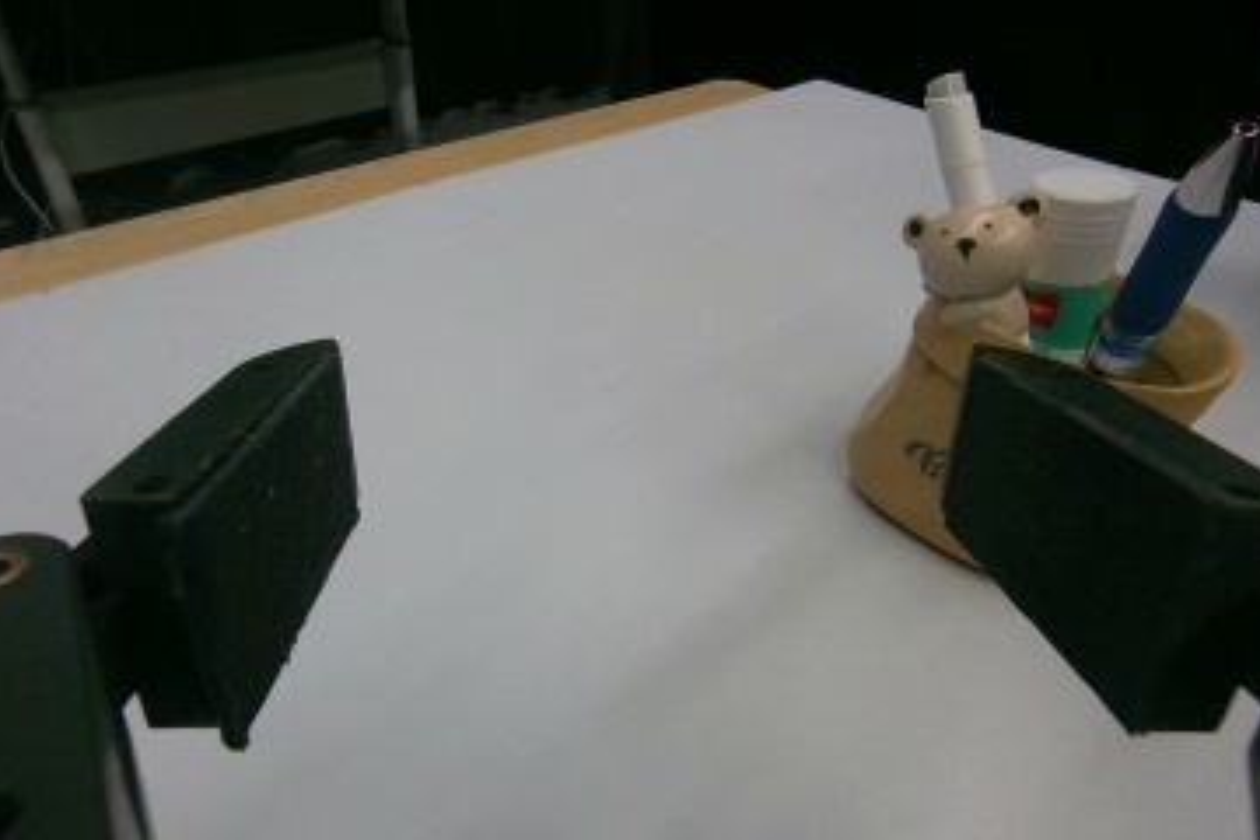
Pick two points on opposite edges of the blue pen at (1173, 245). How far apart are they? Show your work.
True size ≈ 1.1 cm
Edges: (1150, 231), (1201, 262)
Size in the image = √((1201 - 1150)² + (262 - 231)²) = 60 px
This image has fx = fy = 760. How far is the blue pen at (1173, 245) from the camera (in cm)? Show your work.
Distance = focal length · true size / size in the image = 760 · 1.1 / 60 = 13.9 cm
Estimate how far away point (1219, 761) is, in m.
0.188
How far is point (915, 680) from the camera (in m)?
0.203
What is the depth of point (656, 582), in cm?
22.8
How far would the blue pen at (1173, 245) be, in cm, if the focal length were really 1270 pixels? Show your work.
Distance = focal length · true size / size in the image = 1270 · 1.1 / 60 = 23.3 cm
